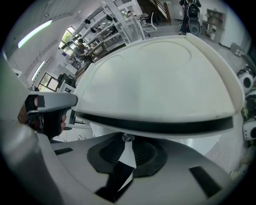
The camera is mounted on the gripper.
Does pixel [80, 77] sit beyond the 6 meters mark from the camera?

no

